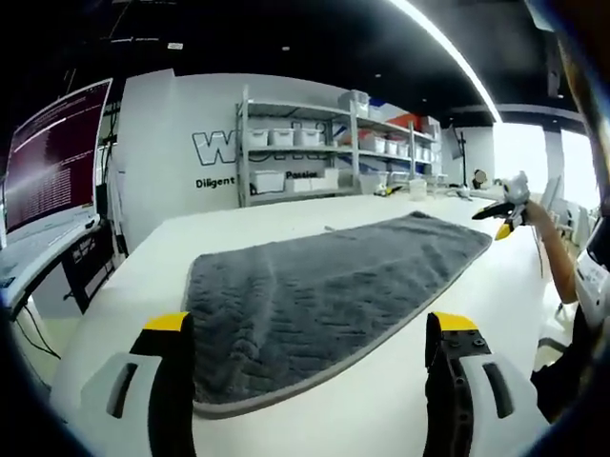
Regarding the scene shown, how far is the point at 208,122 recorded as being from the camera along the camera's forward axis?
7.257ft

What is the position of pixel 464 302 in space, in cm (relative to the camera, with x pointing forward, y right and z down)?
(19.5, 20.5, 9.7)

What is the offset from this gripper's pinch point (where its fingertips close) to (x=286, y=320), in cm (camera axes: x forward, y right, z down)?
(7.6, -2.2, 4.8)

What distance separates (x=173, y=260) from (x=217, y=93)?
9.295 ft

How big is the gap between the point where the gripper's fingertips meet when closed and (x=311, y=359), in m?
0.066

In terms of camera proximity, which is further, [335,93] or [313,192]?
[335,93]

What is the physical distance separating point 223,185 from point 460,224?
8.646 feet

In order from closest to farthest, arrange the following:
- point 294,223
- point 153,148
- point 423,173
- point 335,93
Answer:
point 294,223, point 153,148, point 335,93, point 423,173

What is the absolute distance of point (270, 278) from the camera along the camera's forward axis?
0.953 feet

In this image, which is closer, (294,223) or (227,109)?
(294,223)

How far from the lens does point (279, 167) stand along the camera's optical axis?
286.2cm

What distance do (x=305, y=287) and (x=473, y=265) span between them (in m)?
0.315

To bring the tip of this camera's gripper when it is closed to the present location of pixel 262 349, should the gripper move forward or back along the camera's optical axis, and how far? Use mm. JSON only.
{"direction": "forward", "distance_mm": 33}

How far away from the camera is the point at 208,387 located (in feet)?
0.354

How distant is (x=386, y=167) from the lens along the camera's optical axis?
3.906m

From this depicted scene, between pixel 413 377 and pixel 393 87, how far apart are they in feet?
13.970

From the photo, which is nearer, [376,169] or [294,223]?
[294,223]

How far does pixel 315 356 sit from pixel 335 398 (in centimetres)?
4.5

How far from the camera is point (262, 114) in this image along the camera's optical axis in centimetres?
248.5

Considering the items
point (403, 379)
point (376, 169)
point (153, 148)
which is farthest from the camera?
point (376, 169)

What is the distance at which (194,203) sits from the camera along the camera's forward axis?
2.353 meters

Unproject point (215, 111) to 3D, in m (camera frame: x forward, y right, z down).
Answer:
(2.227, -1.276, -1.596)

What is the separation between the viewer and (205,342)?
15.7cm

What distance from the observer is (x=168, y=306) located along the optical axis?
0.215 m

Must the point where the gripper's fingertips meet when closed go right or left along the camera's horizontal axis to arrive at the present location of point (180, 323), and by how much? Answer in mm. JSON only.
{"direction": "left", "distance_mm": 65}

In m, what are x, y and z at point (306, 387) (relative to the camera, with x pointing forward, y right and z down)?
(0.121, -0.002, 0.123)

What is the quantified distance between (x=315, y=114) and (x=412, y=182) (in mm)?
2100
